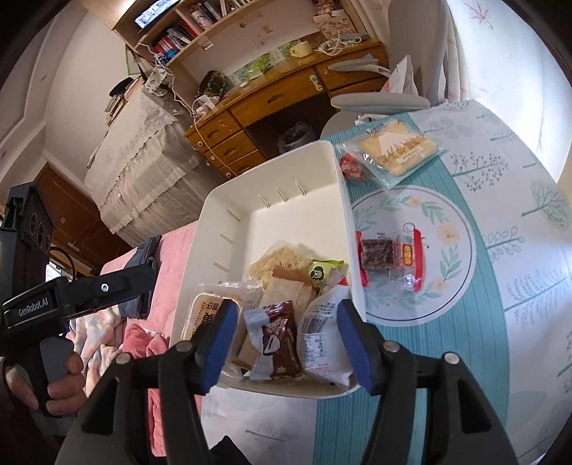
1. the small green sachet at <324, 270> or the teal leaf-print tablecloth at <465, 322> nearer to camera
The teal leaf-print tablecloth.
2. Of the dark brown chocolate-bar wrapper at <281, 342> and the spot at <358, 183>, which sits deeper in the scene?
The spot at <358, 183>.
3. Which is the closer of the two, the spot at <165, 99> or the spot at <272, 118>?
The spot at <165, 99>.
4. Range to the spot at <284, 312>?
~22.1 cm.
